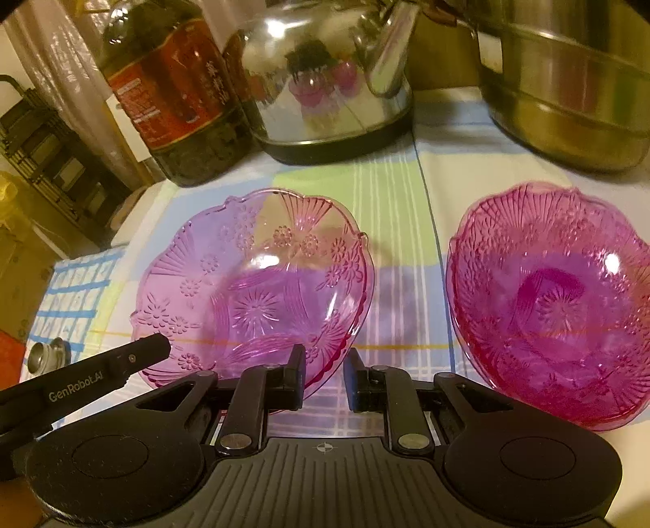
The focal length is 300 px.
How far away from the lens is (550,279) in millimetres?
182

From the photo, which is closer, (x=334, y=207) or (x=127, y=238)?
(x=334, y=207)

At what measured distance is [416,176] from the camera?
0.300 metres

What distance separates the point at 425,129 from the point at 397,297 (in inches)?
9.73

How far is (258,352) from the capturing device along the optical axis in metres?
0.194

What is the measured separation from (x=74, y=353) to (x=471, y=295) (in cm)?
103.4

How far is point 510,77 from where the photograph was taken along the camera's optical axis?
0.220 meters

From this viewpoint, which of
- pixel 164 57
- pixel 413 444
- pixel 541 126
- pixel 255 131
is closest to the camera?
pixel 413 444

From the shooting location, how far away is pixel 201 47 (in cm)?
28.1

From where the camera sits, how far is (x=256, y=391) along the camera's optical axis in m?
0.079

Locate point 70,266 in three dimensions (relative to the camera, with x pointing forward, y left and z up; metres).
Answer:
(1.014, 1.127, 0.060)

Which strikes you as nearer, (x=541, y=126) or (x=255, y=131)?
(x=541, y=126)

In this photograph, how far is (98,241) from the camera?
159.2cm

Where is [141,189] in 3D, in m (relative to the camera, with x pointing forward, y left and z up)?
(1.708, 1.214, 0.605)

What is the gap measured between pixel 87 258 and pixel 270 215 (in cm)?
121.6

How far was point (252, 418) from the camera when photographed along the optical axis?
6.6cm

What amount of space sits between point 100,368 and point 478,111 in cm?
51.3

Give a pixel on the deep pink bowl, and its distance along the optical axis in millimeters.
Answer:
[549,301], 176 millimeters
